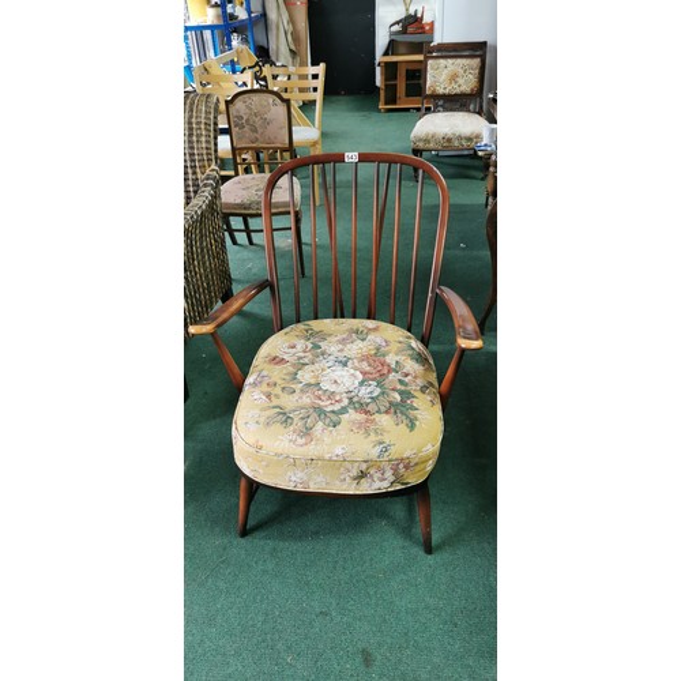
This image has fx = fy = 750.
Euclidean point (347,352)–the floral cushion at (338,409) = 0.22 metres
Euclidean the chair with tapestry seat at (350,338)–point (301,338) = 0.13 metres
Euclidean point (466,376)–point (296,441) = 0.99 metres
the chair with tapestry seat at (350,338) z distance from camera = 2.03 metres
